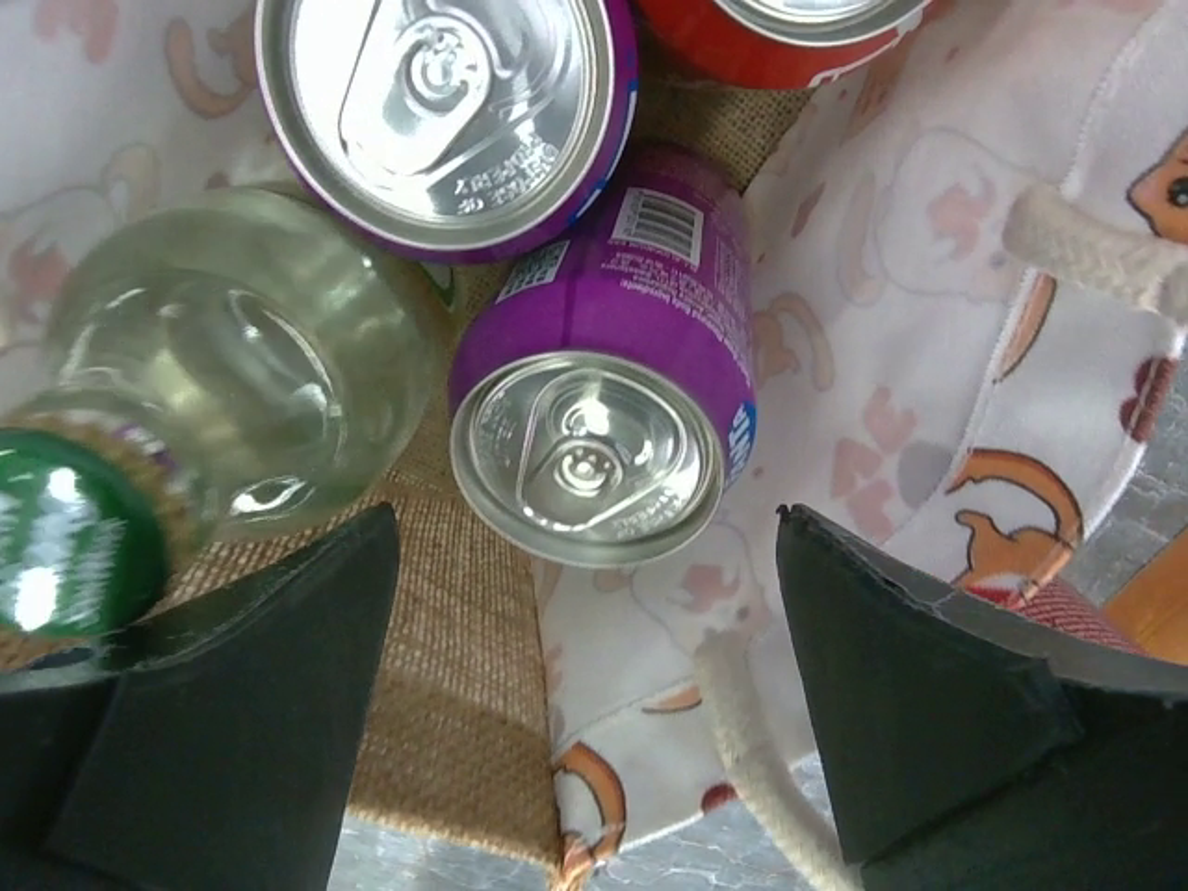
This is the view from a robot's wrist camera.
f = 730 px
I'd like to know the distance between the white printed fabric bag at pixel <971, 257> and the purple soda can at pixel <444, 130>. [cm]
10.3
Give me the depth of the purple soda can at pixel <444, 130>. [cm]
11.8
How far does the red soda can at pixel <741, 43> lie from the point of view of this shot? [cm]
12.2
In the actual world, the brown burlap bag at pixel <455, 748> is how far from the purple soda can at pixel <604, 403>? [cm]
7.8
